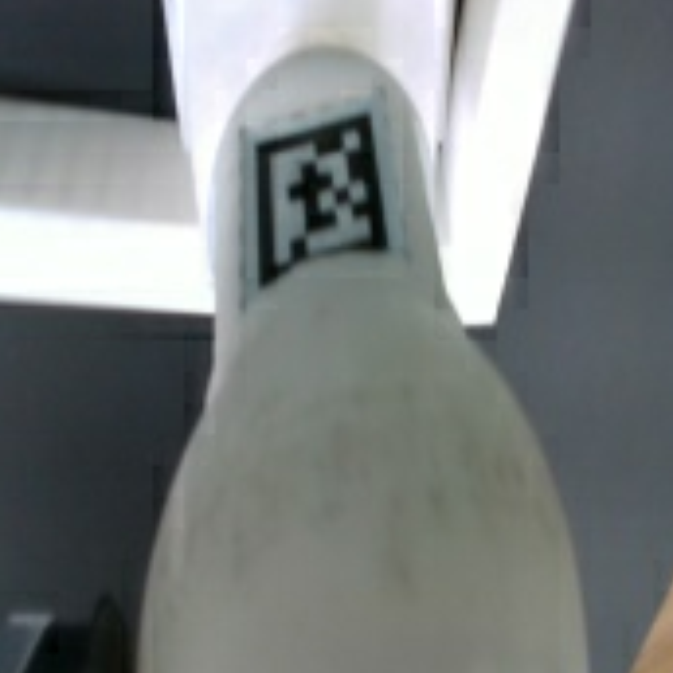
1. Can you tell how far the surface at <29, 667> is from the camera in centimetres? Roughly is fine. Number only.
8
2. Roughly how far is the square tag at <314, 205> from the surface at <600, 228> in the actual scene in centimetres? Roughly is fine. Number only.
16
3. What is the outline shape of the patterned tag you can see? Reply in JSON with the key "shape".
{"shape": "square"}
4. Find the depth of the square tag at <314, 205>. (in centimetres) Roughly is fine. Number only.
11
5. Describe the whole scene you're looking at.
A smooth, pale grey object with a wide rounded body and a narrower end fills the middle of the view, with a black-and-white patterned tag on the narrow part. Bright white bars or panels are behind it, against a dark grey background. The picture is rather blurry.
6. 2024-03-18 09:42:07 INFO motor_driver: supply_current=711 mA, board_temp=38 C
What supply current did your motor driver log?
711 mA
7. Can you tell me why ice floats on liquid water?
Ice floats because water expands as it freezes, making ice less dense than liquid water.
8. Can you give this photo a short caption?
Pale rounded object bearing a marker
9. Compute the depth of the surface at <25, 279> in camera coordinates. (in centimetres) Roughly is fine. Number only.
19
